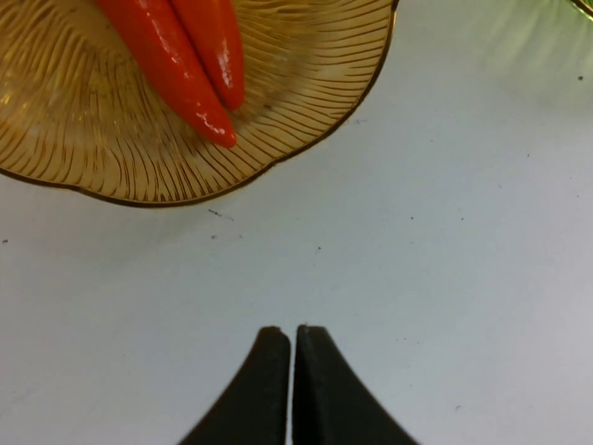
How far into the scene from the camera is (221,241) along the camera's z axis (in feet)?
0.99

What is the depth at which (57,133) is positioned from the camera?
0.27 metres

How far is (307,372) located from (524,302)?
0.896 ft

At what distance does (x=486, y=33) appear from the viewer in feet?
1.05

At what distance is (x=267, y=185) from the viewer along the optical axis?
303 millimetres

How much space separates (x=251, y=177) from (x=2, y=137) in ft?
0.38

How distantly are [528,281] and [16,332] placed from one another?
0.29 meters

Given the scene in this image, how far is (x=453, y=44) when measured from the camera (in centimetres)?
31.6

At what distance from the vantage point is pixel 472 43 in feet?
1.04

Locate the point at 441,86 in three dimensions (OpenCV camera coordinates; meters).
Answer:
(0.081, -0.076, 0.317)

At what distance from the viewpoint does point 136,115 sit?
284 millimetres

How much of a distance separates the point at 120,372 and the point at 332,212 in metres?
0.14

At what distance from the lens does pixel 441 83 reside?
317 millimetres

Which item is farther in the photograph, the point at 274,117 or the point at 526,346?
the point at 526,346

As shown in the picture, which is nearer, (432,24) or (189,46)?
(189,46)

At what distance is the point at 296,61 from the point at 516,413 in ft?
0.79

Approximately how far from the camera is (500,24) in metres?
0.32

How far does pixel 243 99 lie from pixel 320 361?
20.7 cm

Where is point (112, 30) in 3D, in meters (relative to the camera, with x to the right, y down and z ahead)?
(-0.092, -0.096, 0.279)

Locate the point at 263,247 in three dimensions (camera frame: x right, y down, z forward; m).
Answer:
(-0.018, 0.014, 0.305)

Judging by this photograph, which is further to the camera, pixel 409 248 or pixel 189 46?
pixel 409 248
